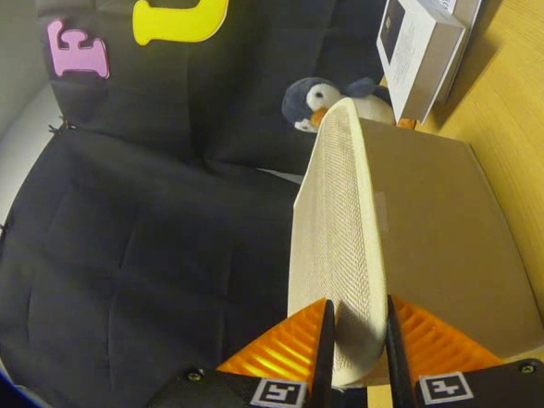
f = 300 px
The distance separating the toy penguin at (318, 102) and the point at (300, 326) is roughly 0.424 m.
The camera is separated from the point at (371, 81) by 0.445 m.
In the depth comparison of the point at (463, 207) and the point at (270, 112), the closer one is the point at (463, 207).
Along the camera's viewing axis, the toy penguin at (318, 102) is 0.460 m out.
From where the picture was taken, the tan storage box at (448, 243) is about 0.183 m away.
The camera sees the point at (191, 272) at a depth of 0.990 m.
In camera coordinates, the point at (217, 177) has a depth of 1.178 m.
